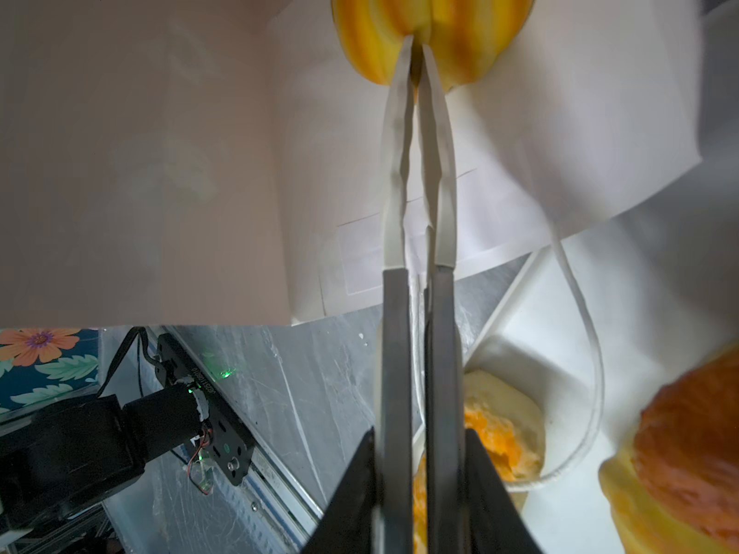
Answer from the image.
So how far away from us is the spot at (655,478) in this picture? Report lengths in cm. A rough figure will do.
9 cm.
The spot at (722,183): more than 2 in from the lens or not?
Yes.
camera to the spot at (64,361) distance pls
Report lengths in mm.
640 mm.
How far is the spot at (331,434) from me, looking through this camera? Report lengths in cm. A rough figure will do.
29 cm.
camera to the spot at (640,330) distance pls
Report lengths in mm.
130 mm.
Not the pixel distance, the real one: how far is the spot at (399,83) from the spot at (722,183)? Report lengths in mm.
135 mm.
